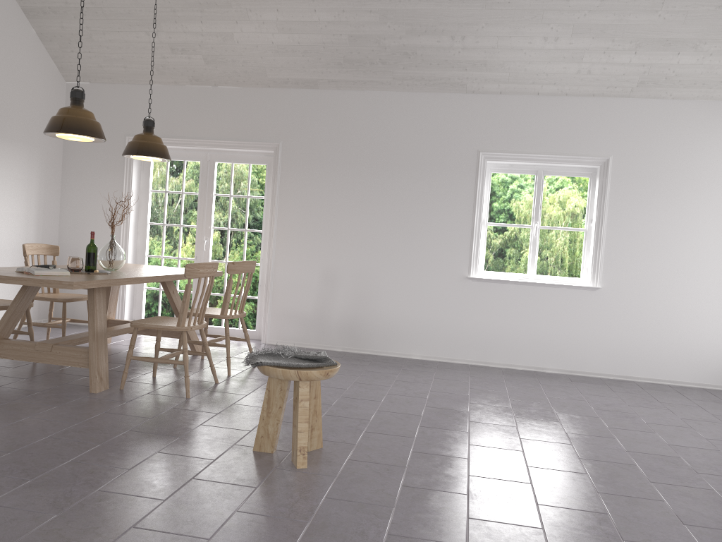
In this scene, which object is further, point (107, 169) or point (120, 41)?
point (107, 169)

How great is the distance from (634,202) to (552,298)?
46.1 inches

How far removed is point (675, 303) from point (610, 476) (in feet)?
10.4

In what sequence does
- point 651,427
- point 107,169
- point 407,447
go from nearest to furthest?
point 407,447 → point 651,427 → point 107,169

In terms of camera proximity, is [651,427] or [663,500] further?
[651,427]

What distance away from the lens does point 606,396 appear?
16.8 feet

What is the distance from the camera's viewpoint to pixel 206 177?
6.79 metres

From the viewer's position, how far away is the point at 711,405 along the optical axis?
16.7ft

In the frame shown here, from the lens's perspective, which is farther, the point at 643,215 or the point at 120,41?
the point at 120,41

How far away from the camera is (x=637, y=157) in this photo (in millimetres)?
5839

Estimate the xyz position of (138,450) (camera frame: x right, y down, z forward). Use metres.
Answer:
(-1.10, 0.89, 3.10)

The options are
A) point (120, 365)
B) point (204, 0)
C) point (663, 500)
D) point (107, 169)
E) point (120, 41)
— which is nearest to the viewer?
point (663, 500)

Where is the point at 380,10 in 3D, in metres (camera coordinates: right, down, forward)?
(0.17, -2.28, 5.48)

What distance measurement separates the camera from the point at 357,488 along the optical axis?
9.26ft

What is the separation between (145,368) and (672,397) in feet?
14.3

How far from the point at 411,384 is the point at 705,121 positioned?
3.64 m

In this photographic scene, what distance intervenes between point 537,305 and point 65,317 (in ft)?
14.0

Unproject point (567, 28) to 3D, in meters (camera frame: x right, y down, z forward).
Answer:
(1.76, -2.07, 5.34)

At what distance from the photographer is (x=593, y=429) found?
4093 mm

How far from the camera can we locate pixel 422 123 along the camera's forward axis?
6176 mm

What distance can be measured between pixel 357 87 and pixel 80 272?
10.6ft

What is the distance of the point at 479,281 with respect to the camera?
20.1ft

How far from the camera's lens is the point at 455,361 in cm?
618
